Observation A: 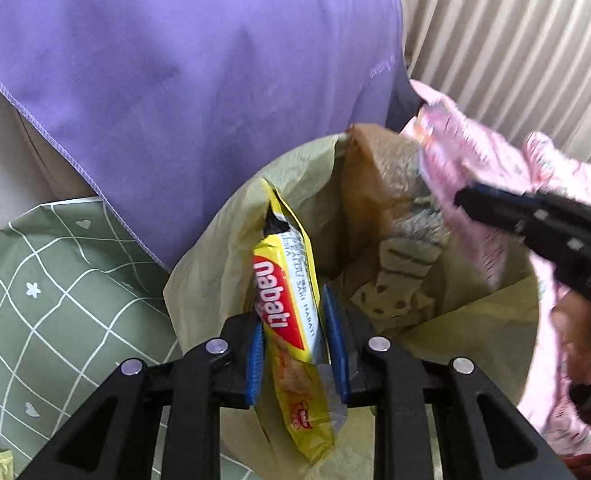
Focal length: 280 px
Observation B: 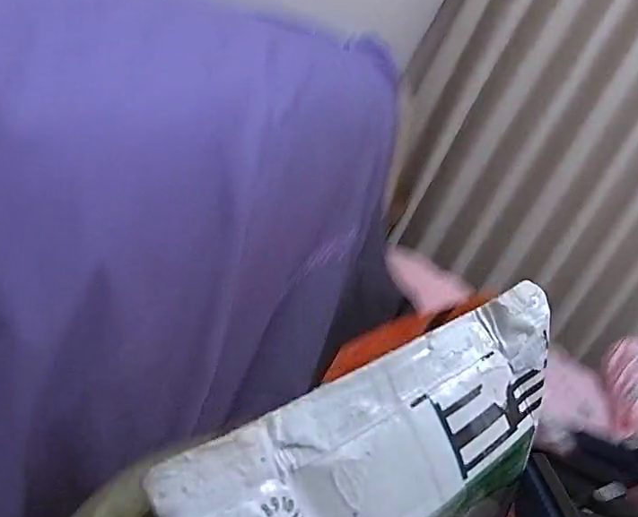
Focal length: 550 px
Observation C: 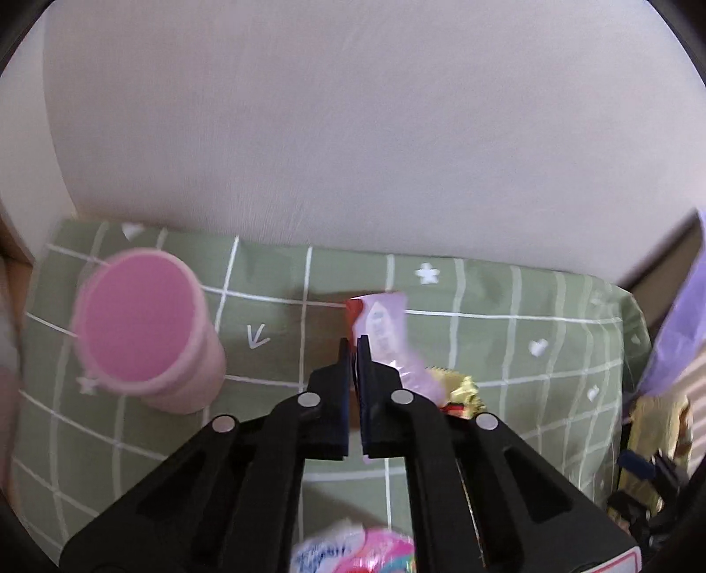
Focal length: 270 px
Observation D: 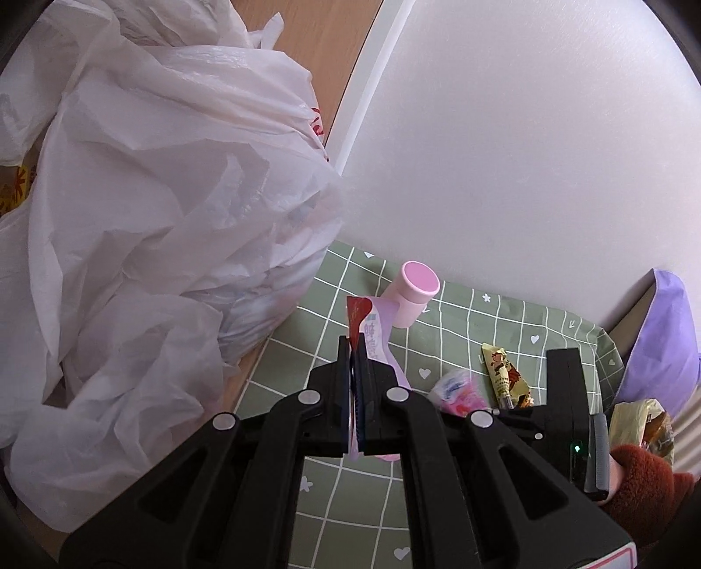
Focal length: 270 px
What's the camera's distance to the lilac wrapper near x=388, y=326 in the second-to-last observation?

134 mm

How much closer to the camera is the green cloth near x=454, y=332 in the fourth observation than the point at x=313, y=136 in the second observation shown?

245 mm

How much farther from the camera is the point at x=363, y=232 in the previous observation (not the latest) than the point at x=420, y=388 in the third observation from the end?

64 mm

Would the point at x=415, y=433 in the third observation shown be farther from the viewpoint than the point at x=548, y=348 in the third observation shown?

no

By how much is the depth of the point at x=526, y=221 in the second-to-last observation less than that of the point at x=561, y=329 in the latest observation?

182 mm

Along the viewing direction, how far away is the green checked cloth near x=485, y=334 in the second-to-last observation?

161 mm

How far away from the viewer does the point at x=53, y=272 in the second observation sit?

238 mm

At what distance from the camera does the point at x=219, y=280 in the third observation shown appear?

137 mm

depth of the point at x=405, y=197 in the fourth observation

303 mm

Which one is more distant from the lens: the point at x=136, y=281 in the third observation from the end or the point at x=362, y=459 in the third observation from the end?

the point at x=136, y=281 in the third observation from the end

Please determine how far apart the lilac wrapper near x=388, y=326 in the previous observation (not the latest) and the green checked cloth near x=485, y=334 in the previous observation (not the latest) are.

76 mm

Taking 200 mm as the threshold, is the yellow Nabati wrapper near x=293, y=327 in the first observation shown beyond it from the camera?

no

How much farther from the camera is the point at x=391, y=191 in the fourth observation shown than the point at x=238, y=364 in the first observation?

230 mm

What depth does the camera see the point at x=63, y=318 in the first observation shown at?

146 mm

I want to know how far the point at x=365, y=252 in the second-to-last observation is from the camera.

156 mm

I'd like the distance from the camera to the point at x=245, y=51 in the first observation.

152 mm

